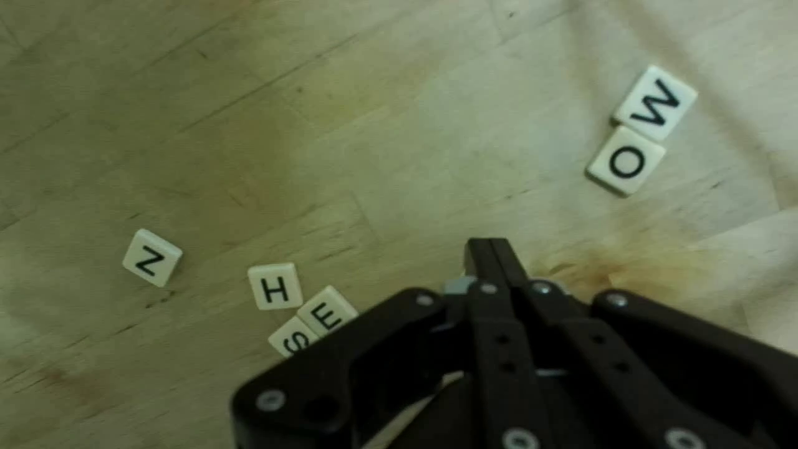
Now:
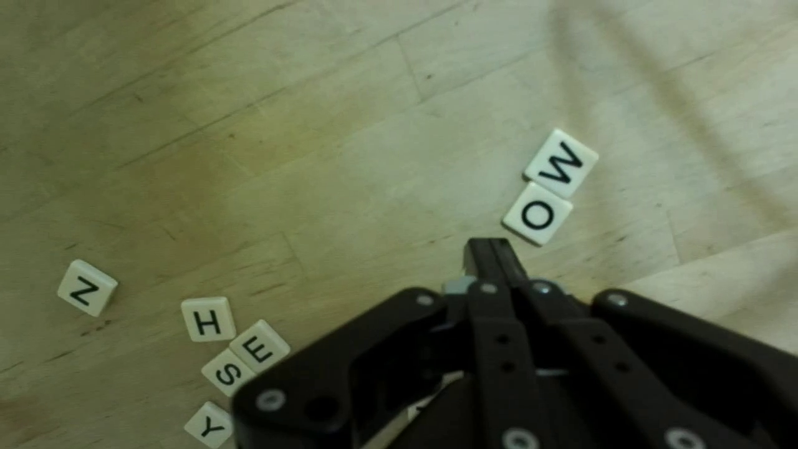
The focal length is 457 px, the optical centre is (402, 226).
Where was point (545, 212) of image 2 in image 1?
[635, 158]
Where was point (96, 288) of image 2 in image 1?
[161, 257]
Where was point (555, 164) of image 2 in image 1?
[648, 105]
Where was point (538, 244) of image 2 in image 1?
[625, 194]
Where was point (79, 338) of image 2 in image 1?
[144, 310]
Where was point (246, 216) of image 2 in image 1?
[314, 176]
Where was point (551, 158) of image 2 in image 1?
[644, 98]
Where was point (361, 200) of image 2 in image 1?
[435, 154]
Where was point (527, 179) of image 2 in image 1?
[617, 123]
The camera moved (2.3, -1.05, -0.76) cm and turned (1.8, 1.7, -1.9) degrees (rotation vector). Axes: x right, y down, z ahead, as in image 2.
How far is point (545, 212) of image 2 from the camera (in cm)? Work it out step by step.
Match in image 1: (635, 158)
Lens distortion: small
Without the rotation = (635, 158) rotated by (-1.8, -1.7, 1.9) degrees = (619, 181)
Parallax in x = 619 - 545 = 74 px
Pixels from centre = 619 - 402 = 217 px
Depth = (focal length * move right - pixels from centre * move ahead) / parallax = (457 * 2.3 - 217 * (-0.76)) / 74 = (1051.1 - (-164.92)) / 74 = 1216.02 / 74 = 16.4 cm
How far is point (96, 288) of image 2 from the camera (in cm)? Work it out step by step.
Match in image 1: (161, 257)
Lens distortion: small
Without the rotation = (161, 257) rotated by (-1.8, -1.7, 1.9) degrees = (142, 264)
Parallax in x = 142 - 96 = 46 px
Pixels from centre = 142 - 402 = -260 px
Depth = (focal length * move right - pixels from centre * move ahead) / parallax = (457 * 2.3 - (-260) * (-0.76)) / 46 = (1051.1 - 197.6) / 46 = 853.5 / 46 = 18.6 cm
